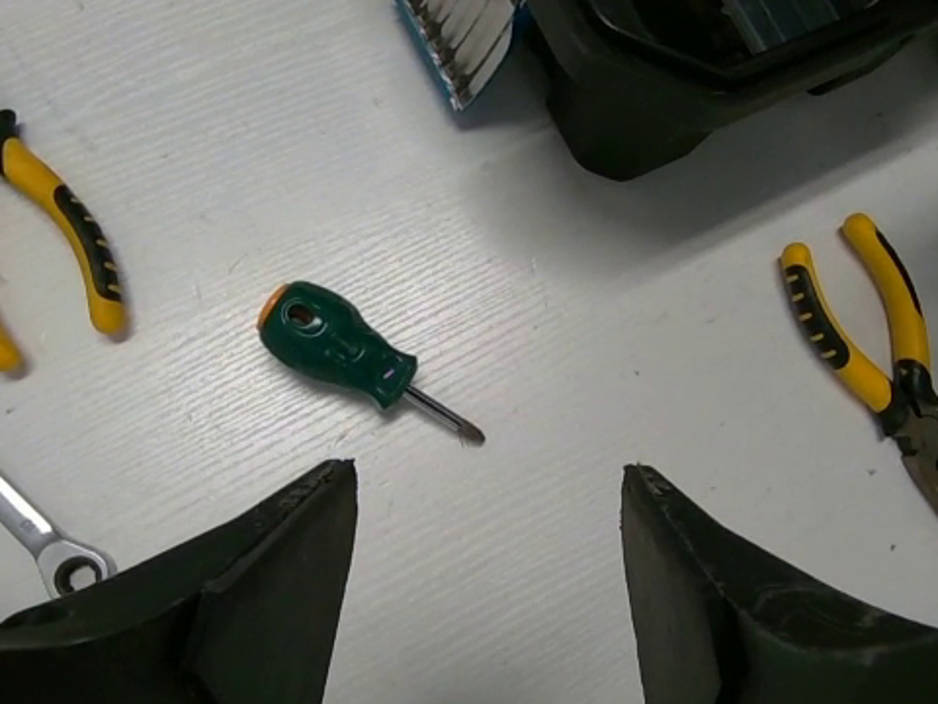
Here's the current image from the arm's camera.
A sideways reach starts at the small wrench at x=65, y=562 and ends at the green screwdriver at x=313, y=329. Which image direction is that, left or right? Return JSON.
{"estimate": "right"}

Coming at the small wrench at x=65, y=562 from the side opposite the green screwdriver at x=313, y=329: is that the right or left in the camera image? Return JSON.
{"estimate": "left"}

